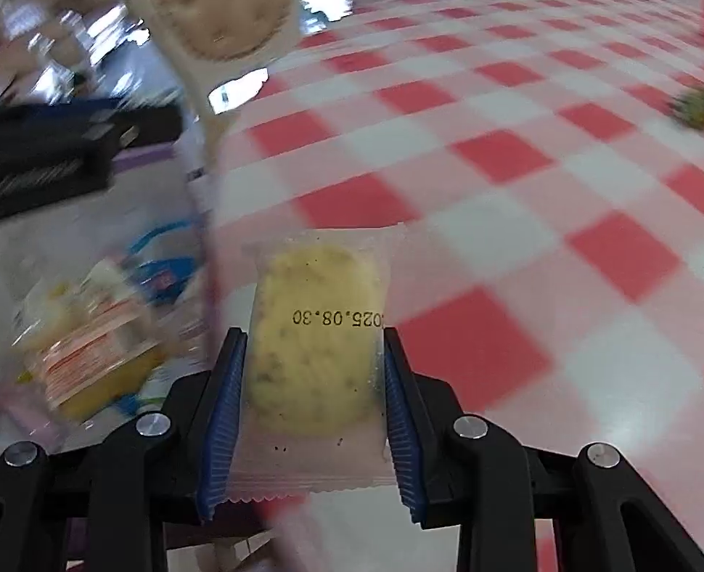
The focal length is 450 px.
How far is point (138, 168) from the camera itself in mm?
371

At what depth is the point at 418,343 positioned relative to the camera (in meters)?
0.192

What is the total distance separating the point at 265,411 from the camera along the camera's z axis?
0.118 m

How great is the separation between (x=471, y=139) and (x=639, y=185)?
127mm

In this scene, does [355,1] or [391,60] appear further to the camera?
[355,1]

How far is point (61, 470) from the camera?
2.67 inches

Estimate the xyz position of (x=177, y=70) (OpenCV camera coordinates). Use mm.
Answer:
(-410, -504, 911)

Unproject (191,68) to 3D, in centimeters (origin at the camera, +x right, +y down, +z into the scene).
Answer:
(-38.1, -51.5, 92.8)

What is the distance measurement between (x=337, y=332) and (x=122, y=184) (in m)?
0.349

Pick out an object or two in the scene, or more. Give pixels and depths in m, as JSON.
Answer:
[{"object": "yellow biscuit", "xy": [317, 340], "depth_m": 0.120}]

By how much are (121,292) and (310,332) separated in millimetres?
310

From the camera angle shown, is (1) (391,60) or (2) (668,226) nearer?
(2) (668,226)

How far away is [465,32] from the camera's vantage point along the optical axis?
1.584ft

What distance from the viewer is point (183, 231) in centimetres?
40.7

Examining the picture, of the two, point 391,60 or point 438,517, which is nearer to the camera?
point 438,517

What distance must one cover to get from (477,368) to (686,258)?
151 mm

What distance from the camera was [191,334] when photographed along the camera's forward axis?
343mm

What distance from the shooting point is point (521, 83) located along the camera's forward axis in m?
0.366
